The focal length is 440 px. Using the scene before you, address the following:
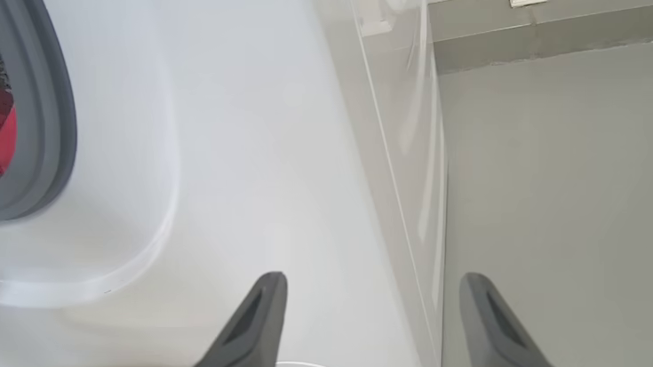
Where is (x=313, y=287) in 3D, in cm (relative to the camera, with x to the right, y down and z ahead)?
(-0.8, 6.4, 26.3)

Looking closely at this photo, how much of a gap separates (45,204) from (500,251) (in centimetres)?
44.5

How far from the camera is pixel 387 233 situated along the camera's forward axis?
0.23m

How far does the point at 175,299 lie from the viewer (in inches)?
11.92

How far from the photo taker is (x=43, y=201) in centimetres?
29.4

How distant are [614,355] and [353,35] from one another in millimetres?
379

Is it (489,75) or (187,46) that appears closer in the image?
(187,46)

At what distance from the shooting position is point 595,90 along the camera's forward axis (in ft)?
2.23

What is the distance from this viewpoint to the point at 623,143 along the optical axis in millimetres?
575

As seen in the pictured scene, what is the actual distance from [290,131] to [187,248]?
11.4cm

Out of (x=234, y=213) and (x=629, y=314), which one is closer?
(x=234, y=213)

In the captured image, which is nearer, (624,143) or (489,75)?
(624,143)

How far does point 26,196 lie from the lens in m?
0.29

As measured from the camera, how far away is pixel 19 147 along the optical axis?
0.853ft

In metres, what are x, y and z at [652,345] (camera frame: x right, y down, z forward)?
(0.299, 0.148, 0.364)

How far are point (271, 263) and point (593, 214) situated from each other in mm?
430

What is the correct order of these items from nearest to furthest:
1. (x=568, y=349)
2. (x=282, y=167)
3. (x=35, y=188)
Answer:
(x=282, y=167) < (x=35, y=188) < (x=568, y=349)

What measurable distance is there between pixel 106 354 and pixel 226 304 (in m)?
0.17

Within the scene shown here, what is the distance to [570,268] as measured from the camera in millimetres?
453

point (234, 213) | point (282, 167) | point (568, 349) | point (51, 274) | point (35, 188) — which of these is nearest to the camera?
point (282, 167)

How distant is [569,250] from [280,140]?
41.5 cm

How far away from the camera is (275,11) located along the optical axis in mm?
161

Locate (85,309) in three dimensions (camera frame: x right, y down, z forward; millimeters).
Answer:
(-185, 97, 339)
